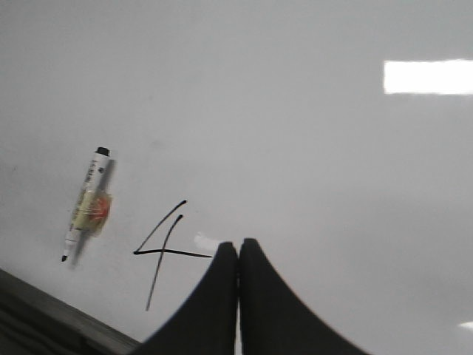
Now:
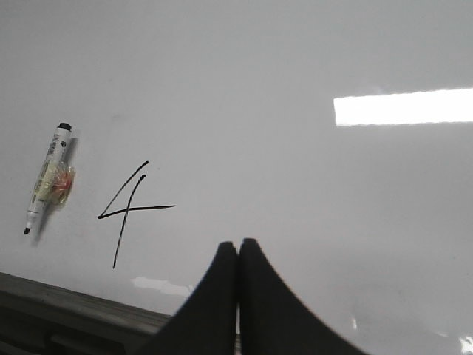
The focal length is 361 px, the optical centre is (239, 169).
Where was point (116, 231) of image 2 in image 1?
[151, 271]
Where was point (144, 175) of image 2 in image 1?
[181, 216]
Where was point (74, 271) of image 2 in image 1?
[109, 305]
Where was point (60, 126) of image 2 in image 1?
[98, 150]
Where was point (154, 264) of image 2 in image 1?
hidden
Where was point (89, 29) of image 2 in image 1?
[129, 38]
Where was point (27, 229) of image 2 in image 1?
[65, 257]
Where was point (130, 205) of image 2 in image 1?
[166, 247]
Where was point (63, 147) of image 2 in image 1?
[101, 173]
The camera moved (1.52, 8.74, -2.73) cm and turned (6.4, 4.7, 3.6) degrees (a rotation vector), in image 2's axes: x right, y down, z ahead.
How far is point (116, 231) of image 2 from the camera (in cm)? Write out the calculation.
In image 1: (151, 271)
Lens distortion: small
Corrected for the turn = (151, 271) rotated by (-6.4, -4.7, -3.6) degrees = (123, 326)
Shift in y = 326 - 231 = 95 px
Pixels from centre = 326 - 169 = 157 px
Depth = (focal length * move down - pixels from centre * move ahead) / shift = (361 * 8.74 - 157 * (-2.73)) / 95 = (3155.14 - (-428.61)) / 95 = 3583.75 / 95 = 37.7 cm
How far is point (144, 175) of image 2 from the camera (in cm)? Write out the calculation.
In image 1: (181, 216)
Lens distortion: small
Corrected for the turn = (181, 216) rotated by (-6.4, -4.7, -3.6) degrees = (153, 264)
Shift in y = 264 - 175 = 89 px
Pixels from centre = 264 - 169 = 95 px
Depth = (focal length * move down - pixels from centre * move ahead) / shift = (361 * 8.74 - 95 * (-2.73)) / 89 = (3155.14 - (-259.35)) / 89 = 3414.49 / 89 = 38.4 cm
